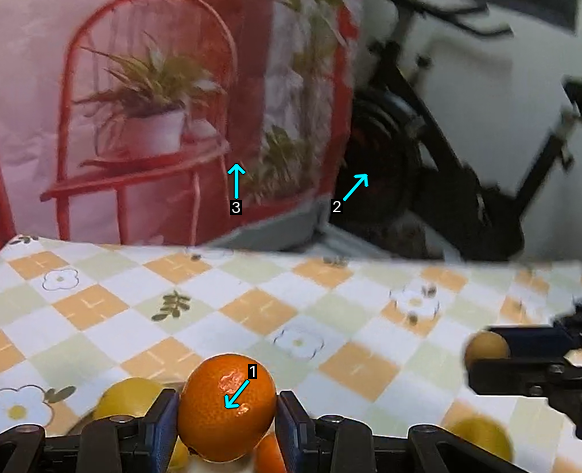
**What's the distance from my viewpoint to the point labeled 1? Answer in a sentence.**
The distance from the camera to the point labeled 1 is 12.9 centimeters.

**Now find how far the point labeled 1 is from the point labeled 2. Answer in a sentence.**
The point labeled 1 lies at a distance from the point labeled 2 of about 137.5 centimeters.

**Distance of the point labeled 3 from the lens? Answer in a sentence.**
From where the picture was taken, the point labeled 3 is about 102.8 centimeters away.

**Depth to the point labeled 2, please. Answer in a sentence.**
The point labeled 2 has a depth from the camera of 145.0 centimeters.

